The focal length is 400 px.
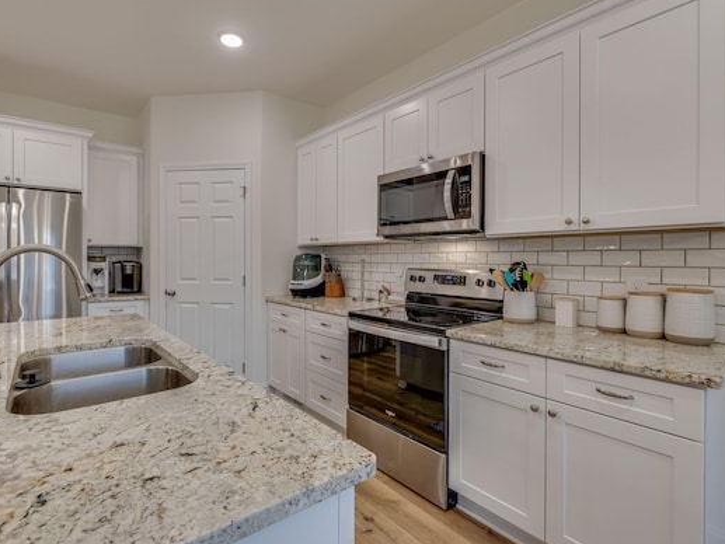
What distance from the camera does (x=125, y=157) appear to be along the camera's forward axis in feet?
11.9

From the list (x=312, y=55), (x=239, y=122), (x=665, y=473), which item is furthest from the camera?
(x=239, y=122)

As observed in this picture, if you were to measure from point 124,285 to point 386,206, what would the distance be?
8.52ft

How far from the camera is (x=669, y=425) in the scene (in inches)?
53.4

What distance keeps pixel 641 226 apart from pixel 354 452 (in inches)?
62.0

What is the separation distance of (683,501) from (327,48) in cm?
298

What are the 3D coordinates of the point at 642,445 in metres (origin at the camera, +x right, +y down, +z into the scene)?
(0.92, 0.57, 1.41)

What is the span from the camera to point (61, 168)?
3033 mm

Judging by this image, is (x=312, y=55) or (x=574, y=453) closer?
(x=574, y=453)

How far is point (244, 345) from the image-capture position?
3.42 m

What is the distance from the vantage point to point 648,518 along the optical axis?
1413 millimetres

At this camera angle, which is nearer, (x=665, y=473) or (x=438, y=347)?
(x=665, y=473)

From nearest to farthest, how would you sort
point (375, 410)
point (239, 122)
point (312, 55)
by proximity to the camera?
1. point (375, 410)
2. point (312, 55)
3. point (239, 122)

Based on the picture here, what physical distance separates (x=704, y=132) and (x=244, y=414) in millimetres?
1831

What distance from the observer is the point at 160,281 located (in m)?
3.39

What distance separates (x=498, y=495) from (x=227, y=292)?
2540mm

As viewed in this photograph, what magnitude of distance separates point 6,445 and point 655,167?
84.6 inches

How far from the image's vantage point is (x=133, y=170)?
3664mm

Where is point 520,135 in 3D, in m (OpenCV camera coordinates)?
(0.77, -0.68, 2.02)

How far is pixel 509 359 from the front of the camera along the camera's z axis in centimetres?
173

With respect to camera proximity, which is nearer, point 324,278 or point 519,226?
point 519,226

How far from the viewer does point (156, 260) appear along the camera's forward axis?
11.1ft

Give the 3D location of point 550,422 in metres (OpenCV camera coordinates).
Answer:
(0.72, 0.58, 1.62)
